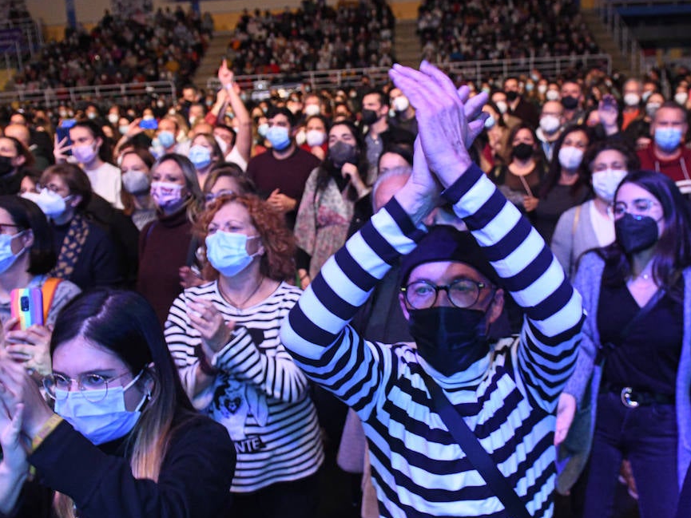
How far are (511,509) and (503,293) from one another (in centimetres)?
49

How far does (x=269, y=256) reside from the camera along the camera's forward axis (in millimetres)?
3136

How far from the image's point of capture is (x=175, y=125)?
7834 mm

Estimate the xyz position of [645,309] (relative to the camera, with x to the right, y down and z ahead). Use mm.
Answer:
(1085, 182, 2833)

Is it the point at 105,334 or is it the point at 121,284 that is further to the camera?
the point at 121,284

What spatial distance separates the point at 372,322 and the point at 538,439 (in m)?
0.79

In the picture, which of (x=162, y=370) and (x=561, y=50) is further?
(x=561, y=50)

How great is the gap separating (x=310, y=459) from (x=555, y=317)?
1.54 meters

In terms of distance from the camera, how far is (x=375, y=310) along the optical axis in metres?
2.57

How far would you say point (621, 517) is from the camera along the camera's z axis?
402 centimetres

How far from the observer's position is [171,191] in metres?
4.25

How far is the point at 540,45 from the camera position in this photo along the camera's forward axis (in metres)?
24.0

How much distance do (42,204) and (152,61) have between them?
23.4 m

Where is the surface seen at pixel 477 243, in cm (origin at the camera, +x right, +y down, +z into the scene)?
(29, -3, 176)

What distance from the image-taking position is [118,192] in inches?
233

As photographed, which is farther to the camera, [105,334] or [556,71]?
[556,71]

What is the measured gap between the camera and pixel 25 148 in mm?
6326

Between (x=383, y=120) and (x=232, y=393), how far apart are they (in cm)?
491

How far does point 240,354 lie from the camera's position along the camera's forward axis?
243 cm

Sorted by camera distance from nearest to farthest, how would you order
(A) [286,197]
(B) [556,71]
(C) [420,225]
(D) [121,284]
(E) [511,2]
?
(C) [420,225]
(D) [121,284]
(A) [286,197]
(B) [556,71]
(E) [511,2]

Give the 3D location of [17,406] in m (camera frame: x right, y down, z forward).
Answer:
(-0.61, 0.28, 1.51)

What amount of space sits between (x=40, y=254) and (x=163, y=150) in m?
4.11

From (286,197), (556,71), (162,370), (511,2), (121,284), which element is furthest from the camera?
(511,2)
